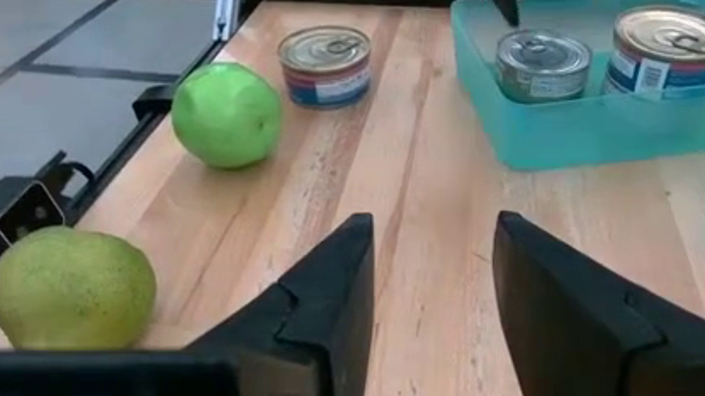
Tell me the name of whichever is farther from the gripper's fingertips, the green pear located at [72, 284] or the teal tray located at [607, 128].

the teal tray

If the robot picked up the green pear, which horizontal direction would it need to carry it to reach the green apple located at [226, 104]?

right

Which way, closer to the camera or farther from it, must the green apple be carried to arrive at the green pear?

closer

To bring the green apple over to the green pear, does the robot need to move it down or up in the image?

down

